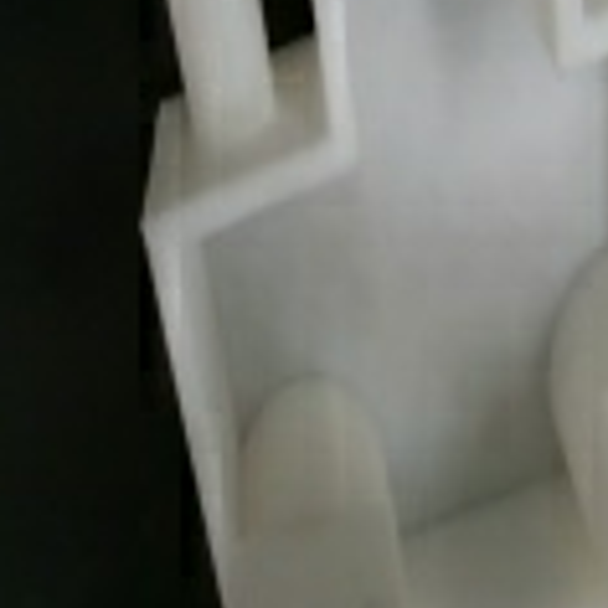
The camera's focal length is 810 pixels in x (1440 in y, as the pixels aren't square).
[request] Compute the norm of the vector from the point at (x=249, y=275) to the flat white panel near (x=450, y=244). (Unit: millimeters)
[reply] 40 mm
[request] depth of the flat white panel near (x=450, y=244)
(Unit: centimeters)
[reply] 15.9 cm
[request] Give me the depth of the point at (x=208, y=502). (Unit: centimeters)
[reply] 14.2 cm
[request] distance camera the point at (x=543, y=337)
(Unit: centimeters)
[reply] 16.5 cm
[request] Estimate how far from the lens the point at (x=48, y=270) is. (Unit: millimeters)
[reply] 158 mm
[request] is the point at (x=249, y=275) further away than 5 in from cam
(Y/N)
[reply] Y
